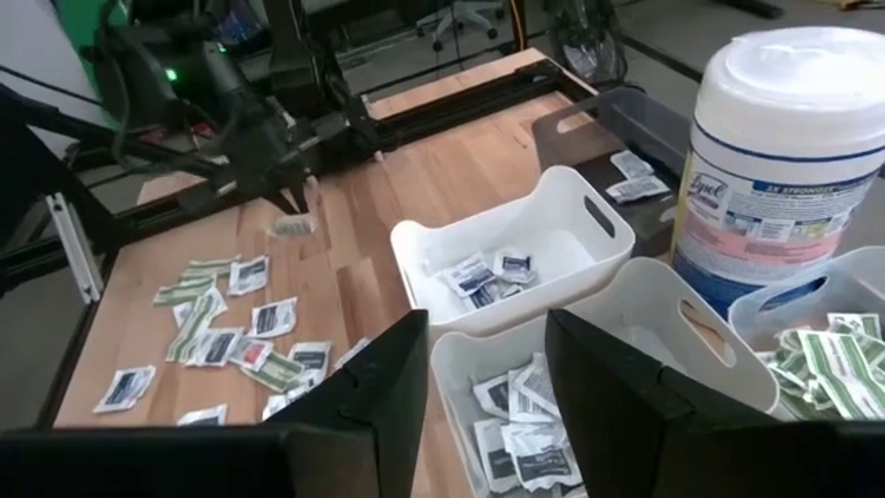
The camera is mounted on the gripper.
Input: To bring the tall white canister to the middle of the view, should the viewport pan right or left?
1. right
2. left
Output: 1
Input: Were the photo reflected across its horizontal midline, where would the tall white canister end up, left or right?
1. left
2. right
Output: 2
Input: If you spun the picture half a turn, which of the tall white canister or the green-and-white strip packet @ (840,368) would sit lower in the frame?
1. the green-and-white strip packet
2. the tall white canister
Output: 2
